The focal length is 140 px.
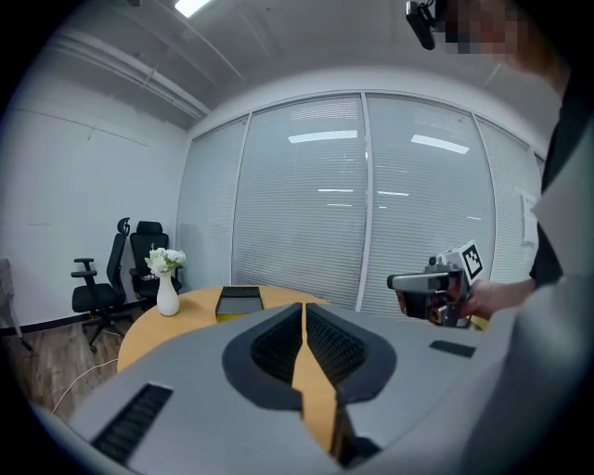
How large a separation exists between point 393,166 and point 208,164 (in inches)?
70.96

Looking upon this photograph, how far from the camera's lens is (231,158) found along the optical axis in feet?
4.001

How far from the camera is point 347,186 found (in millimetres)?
898

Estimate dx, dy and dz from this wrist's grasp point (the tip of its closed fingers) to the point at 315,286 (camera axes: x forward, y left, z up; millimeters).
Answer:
(856, -108, -299)

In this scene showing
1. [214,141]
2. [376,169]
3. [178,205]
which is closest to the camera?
[376,169]

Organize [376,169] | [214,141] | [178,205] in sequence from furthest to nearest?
[178,205] > [214,141] > [376,169]

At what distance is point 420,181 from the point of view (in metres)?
0.735

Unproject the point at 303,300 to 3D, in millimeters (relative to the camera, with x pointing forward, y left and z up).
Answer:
(802, -25, -381)

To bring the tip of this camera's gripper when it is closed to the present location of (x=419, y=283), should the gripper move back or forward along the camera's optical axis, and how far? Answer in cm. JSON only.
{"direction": "forward", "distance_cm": 6.9}

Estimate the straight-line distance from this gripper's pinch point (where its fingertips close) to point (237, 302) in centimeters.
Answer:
61.9

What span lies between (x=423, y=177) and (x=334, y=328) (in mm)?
1152

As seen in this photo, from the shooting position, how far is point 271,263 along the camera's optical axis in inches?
42.26

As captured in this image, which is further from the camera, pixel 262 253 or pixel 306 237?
pixel 262 253

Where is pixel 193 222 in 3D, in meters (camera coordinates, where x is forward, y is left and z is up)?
(1.395, 1.216, 0.172)

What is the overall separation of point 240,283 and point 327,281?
0.765 m

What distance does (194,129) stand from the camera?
4.887 ft

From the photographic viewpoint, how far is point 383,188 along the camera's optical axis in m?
0.819

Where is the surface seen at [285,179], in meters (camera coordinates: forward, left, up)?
(1.039, 0.104, 0.448)

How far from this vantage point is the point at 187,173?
148.0 cm

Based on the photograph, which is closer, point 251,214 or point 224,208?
point 251,214

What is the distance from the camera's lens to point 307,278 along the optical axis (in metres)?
0.983

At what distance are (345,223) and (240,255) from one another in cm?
89.6

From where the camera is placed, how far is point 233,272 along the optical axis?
1.195 meters

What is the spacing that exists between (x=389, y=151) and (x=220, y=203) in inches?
59.08

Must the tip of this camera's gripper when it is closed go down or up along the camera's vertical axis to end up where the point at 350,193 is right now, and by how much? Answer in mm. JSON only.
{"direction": "up", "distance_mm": 349}

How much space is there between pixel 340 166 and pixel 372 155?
0.247 metres

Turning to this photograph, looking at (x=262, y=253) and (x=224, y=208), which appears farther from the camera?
(x=224, y=208)
